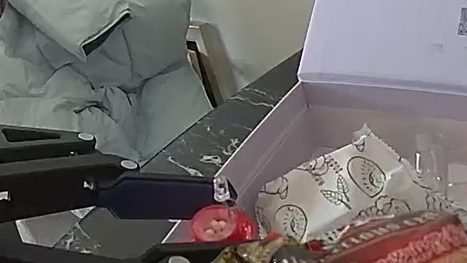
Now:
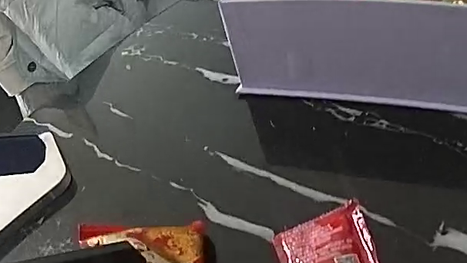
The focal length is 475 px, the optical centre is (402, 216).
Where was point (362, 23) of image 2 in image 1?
out of view
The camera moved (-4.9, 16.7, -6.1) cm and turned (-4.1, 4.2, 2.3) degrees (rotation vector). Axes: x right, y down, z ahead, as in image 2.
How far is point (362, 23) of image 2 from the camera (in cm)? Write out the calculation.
In image 1: out of view, so can't triangulate
Estimated depth ≈ 20.9 cm
